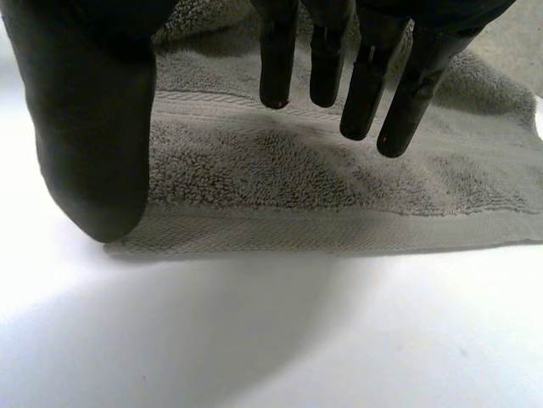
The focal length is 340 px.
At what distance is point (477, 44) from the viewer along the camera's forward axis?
67.7 centimetres

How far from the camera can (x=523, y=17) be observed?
61.3 centimetres

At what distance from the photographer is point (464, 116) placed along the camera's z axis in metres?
0.297

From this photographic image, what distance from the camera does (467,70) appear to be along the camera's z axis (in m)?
0.290

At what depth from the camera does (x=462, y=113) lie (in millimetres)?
301

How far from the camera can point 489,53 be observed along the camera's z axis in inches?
26.09

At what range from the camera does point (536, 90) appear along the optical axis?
24.25 inches
